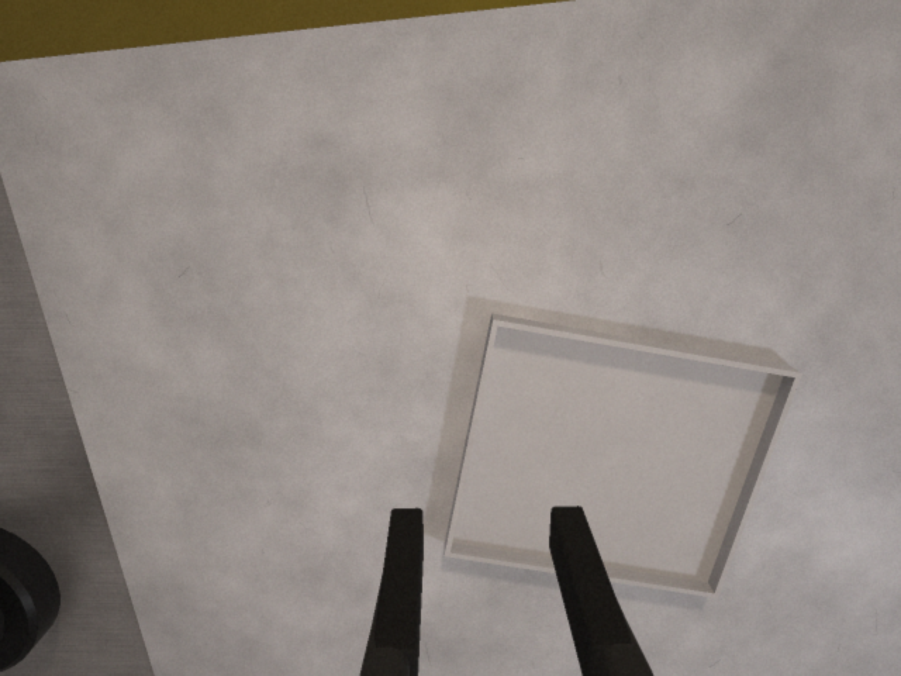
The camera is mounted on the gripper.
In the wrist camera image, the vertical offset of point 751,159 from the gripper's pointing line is 3.2 inches up.
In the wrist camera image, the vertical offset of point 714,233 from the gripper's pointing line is 1.9 inches up.
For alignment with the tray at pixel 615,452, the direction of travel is right.
